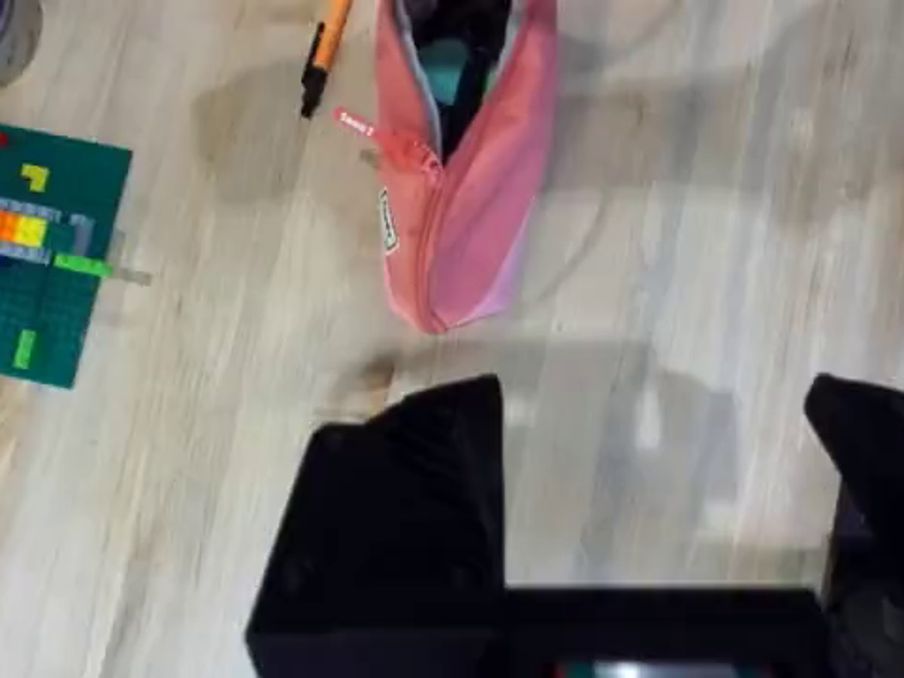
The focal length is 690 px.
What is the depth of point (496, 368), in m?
0.435
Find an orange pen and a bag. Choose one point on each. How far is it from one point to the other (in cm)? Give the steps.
Orange pen: at (330, 29), depth ≈ 44.8 cm
Bag: at (464, 49), depth ≈ 42.2 cm
Gap in the image plane ≈ 9.2 cm
Depth gap = 44.8 - 42.2 = 2.6 cm
Distance = sqrt(gap in the image plane^2 + depth gap^2) = sqrt(9.2^2 + 2.6^2) = 9.6 cm
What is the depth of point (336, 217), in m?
0.445
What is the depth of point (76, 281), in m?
0.441
